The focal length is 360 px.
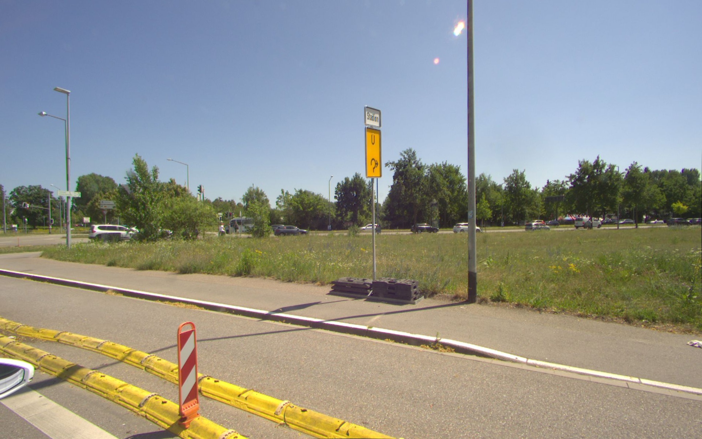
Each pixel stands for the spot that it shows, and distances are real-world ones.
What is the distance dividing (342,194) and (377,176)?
6401 cm

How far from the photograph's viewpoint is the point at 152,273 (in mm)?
10911

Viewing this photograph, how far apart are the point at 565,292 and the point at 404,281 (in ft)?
9.89

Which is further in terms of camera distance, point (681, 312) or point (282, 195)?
point (282, 195)

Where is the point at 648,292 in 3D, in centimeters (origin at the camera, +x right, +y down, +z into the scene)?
(536, 115, 648)

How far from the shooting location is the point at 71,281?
989 cm

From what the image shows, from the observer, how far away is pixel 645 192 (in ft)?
186

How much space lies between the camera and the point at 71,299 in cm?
777

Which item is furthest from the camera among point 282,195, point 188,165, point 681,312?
point 282,195

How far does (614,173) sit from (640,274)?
2173 inches

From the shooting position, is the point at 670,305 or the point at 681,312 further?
the point at 670,305

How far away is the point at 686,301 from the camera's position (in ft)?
18.2

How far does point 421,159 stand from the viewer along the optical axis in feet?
153

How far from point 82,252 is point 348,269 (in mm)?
12897

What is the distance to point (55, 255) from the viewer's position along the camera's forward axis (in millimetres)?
16482

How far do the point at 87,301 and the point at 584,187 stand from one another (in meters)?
62.3

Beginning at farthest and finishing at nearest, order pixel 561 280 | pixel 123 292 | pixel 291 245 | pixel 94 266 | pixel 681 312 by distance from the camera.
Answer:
pixel 291 245, pixel 94 266, pixel 123 292, pixel 561 280, pixel 681 312

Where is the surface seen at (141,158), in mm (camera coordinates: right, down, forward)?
(-13960, -4352, 23887)

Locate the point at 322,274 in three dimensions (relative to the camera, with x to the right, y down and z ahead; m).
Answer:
(-0.68, 1.11, 8.53)

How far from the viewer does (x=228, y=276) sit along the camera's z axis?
9768mm

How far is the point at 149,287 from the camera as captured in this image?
8.55 meters

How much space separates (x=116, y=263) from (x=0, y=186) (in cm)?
1333

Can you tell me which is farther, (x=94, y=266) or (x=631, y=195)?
(x=631, y=195)
